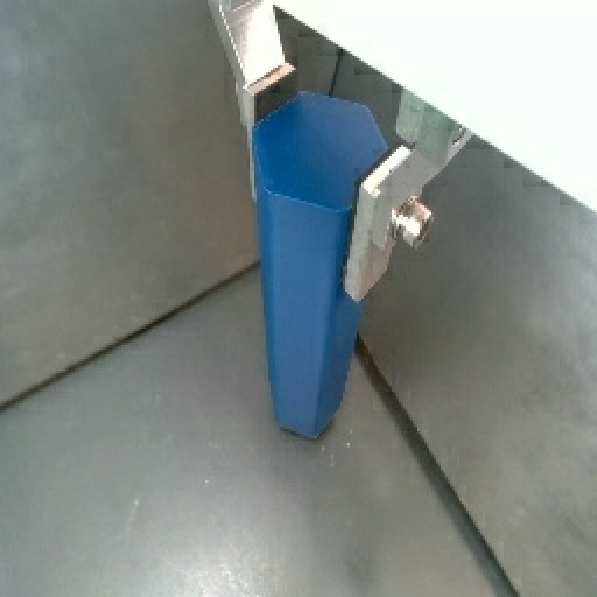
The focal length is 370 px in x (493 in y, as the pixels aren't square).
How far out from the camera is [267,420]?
0.834 ft

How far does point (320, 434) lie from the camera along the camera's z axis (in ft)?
0.82

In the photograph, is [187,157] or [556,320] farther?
[187,157]

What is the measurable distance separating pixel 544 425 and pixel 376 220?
16.3 centimetres

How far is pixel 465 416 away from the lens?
8.83 inches

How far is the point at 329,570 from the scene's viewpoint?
0.21 m

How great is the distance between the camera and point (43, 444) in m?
0.24

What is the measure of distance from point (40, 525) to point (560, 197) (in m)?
0.34

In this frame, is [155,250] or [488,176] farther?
[155,250]

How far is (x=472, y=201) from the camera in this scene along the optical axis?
23.4cm

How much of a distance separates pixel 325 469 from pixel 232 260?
5.52 inches

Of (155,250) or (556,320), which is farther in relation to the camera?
(155,250)

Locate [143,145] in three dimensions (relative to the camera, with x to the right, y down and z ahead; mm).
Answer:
(-105, -83, 258)

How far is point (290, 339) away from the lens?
0.561 ft

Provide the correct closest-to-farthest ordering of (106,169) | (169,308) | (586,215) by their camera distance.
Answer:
1. (586,215)
2. (106,169)
3. (169,308)

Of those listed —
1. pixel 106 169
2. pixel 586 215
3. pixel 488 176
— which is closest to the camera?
pixel 586 215

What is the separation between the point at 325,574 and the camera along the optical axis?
0.702 feet

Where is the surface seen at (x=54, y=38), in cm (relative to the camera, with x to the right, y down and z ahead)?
(-15.1, -12.6, 23.1)

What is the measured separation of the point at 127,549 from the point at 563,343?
0.874 ft

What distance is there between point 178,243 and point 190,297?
0.107 ft

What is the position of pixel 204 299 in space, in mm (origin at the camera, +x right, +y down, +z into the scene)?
(-71, -1, 297)

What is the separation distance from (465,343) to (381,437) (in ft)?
0.24

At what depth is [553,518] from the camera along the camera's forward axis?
19.5 cm
